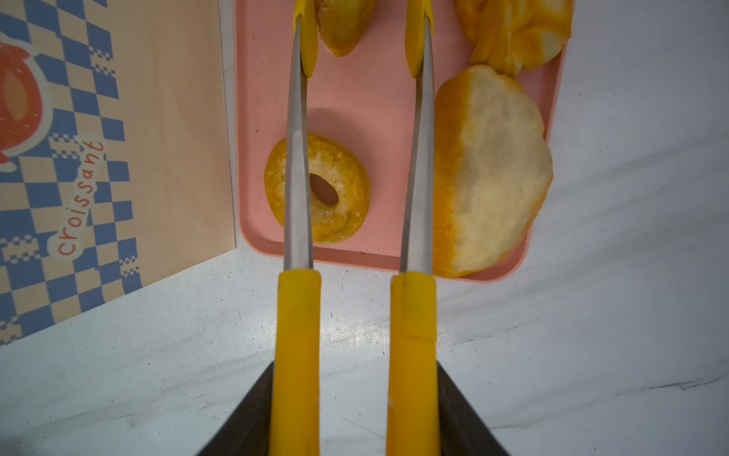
Q: How far does the arm still need to advance before the fingertips are even with the round bun at (338,220) (mm)?
A: approx. 132 mm
Q: Gripper needs to face the pink tray at (360,86). What's the shift across and up/down (mm)?
A: right by 3 mm / up by 92 mm
Q: What left-right shift would put the TCP in line with the round bun at (338,220) (mm)?
A: left by 16 mm
Q: Tell me whether the jaws would still fall short of the pink tray at (360,86) once pushed 130 mm along their axis. Yes or no?
A: yes
